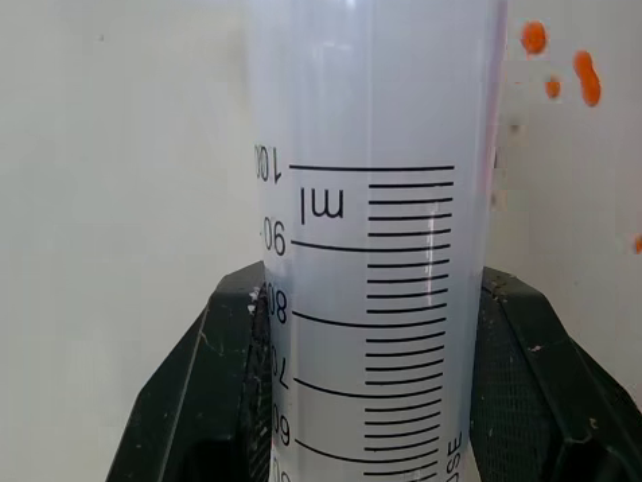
Where along the depth axis is the barrel seen at (374, 248), counting from the camera (cm)? Round it.
The barrel seen at (374, 248) lies at roughly 7 centimeters from the camera.
Estimate the real-world distance between the barrel seen at (374, 248) and the spot at pixel (288, 76). In cm, please. Round it.
The distance of the barrel seen at (374, 248) from the spot at pixel (288, 76) is about 3 centimeters.
does the camera sit more than 3 centimeters from the spot at pixel (553, 392)
yes
How far would I have to move to get from the spot at pixel (275, 439) to the spot at pixel (393, 449) in a straight line (cm)? Round it.
Straight-line distance, the spot at pixel (275, 439) to the spot at pixel (393, 449): 2 centimeters.
Let me know whether the spot at pixel (393, 449) is farther from the camera than 11 centimeters.
no
Depth estimate for the spot at pixel (298, 167), please. In cm, please. Round it.
In camera coordinates, the spot at pixel (298, 167) has a depth of 8 centimeters.
How far away from the viewer does the spot at pixel (362, 214) sit (cm)? Round it.
The range from the camera to the spot at pixel (362, 214) is 7 centimeters.
